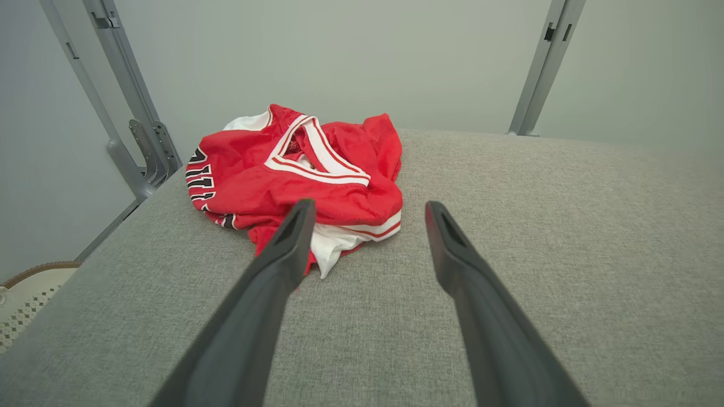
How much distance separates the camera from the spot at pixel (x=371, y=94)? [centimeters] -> 62.9 centimeters
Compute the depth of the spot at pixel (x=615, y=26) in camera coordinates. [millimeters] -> 492 millimeters
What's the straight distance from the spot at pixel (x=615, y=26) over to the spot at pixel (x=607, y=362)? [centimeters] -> 62.7 centimeters
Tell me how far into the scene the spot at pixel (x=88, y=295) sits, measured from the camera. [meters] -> 0.194 meters
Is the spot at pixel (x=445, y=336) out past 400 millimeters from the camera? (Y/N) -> N
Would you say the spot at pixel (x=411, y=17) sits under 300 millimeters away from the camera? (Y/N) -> N
